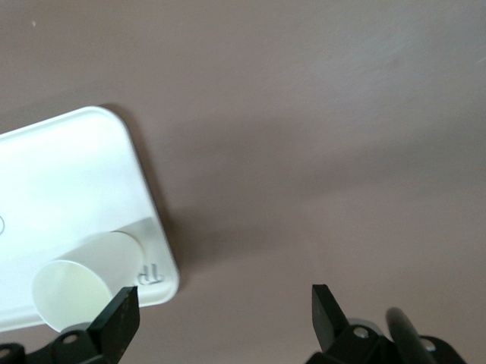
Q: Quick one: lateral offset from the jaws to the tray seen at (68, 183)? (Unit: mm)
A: left by 172 mm
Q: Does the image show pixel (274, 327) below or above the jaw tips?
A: below
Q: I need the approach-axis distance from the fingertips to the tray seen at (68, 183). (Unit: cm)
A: approx. 14.9 cm
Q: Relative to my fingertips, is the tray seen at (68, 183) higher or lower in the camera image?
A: higher
